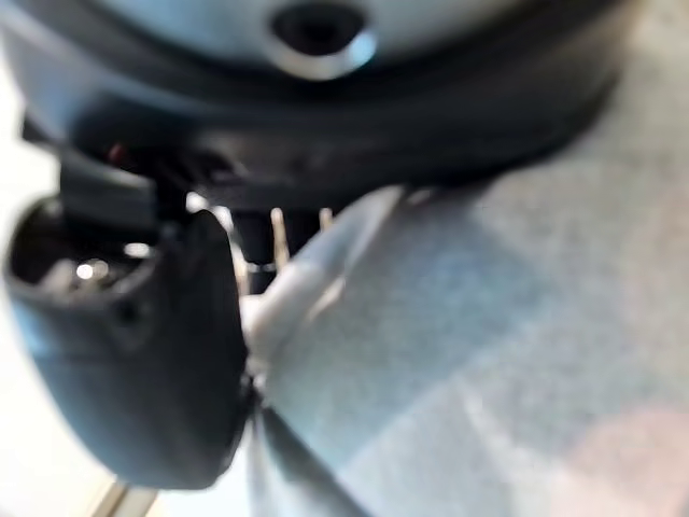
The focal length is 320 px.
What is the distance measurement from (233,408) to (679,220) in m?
0.092

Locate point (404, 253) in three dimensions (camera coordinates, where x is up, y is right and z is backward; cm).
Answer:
(0.3, 1.3, -6.9)

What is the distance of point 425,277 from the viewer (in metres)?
0.066

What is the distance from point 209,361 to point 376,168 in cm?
5.0

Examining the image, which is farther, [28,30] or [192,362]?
[192,362]

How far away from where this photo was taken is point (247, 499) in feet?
0.247

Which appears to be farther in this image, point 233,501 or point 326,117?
point 233,501

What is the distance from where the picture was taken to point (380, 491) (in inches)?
2.46

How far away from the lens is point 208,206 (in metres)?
0.076

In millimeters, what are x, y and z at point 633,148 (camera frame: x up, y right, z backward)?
(22, 52, -57)

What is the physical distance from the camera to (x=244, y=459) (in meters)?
0.077

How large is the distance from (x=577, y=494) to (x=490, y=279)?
0.036m

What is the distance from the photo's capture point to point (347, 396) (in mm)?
66

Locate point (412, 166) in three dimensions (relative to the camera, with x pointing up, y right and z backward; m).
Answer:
(0.020, 0.013, -0.062)

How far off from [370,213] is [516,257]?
3.1 cm

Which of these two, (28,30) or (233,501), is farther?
(233,501)

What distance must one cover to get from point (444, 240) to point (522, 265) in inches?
0.59

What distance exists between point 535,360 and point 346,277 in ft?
0.131

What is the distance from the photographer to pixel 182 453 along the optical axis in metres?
0.066

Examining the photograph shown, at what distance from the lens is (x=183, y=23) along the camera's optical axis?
40mm

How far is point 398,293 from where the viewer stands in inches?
2.67
